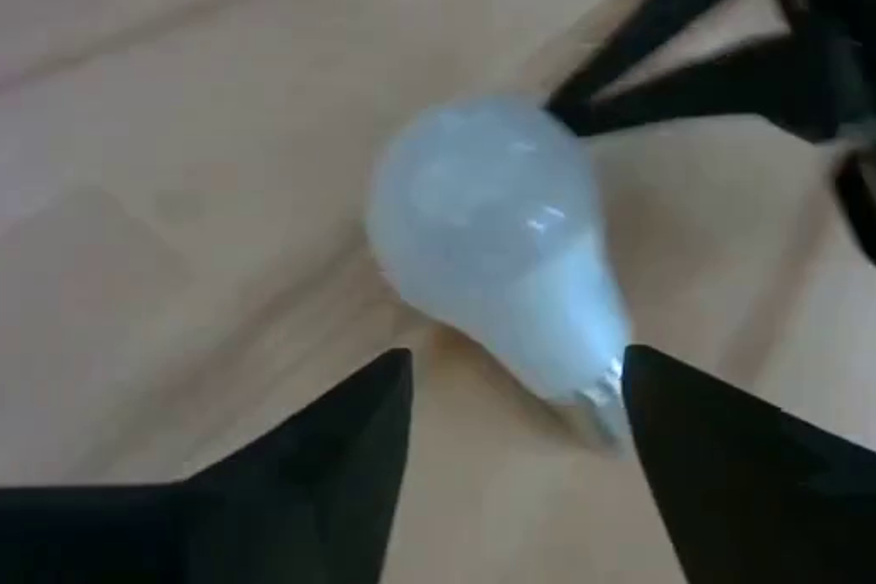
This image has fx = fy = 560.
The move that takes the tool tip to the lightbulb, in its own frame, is 9 mm left, 23 mm up and 28 mm forward.
